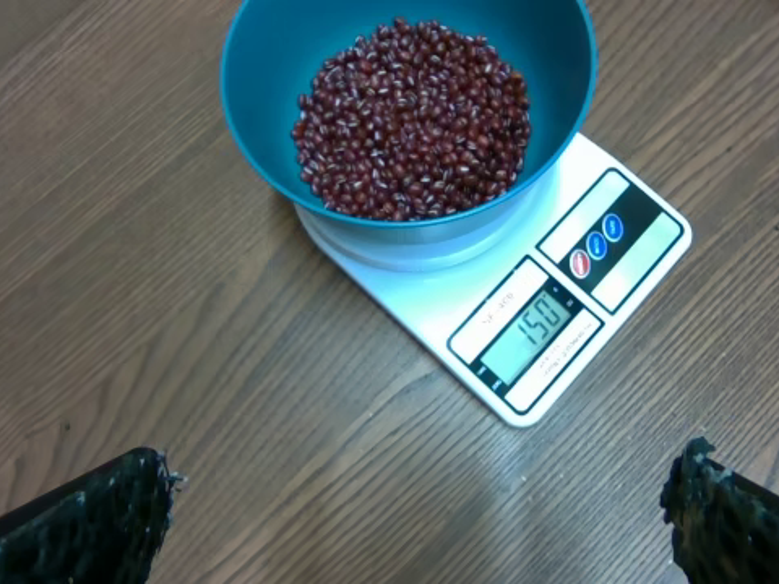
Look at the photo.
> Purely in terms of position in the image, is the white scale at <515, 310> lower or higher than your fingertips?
Higher
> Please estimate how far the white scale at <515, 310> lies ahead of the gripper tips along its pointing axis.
177 mm
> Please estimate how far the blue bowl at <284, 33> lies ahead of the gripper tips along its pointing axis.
231 mm
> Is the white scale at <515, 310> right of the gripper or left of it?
Right
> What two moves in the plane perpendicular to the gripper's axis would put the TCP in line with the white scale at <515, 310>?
Right by 48 mm / down by 59 mm
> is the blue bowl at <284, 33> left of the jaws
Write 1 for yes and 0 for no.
1
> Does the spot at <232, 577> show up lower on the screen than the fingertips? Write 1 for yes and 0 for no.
1
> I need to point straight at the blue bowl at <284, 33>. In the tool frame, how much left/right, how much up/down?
Left by 72 mm / up by 74 mm
